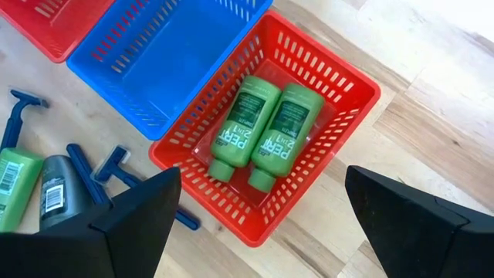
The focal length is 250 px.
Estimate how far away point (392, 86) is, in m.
0.238
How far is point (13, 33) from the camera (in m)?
0.287
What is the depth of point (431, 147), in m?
0.230
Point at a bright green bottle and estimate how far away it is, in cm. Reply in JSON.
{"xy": [21, 163], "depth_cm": 24.4}
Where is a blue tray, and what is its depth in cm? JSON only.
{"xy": [157, 46], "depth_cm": 26.3}
